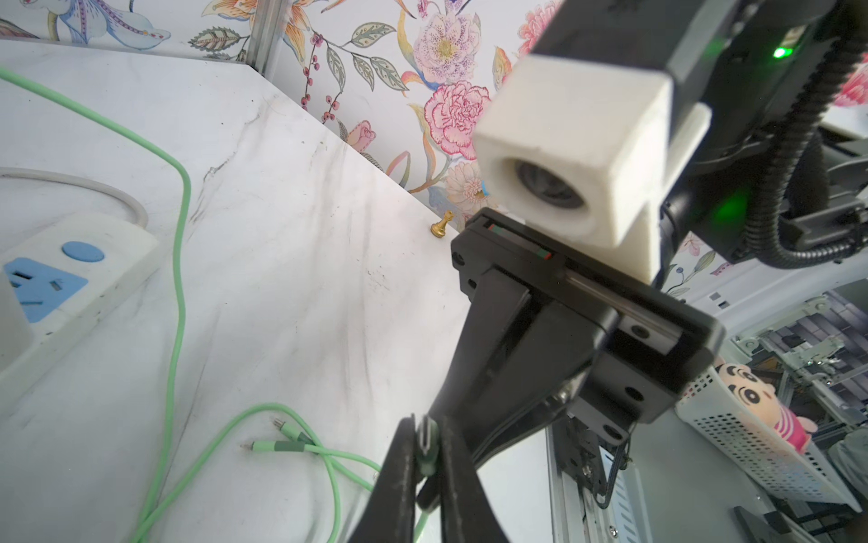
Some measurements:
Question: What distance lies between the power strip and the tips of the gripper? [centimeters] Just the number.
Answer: 24.4

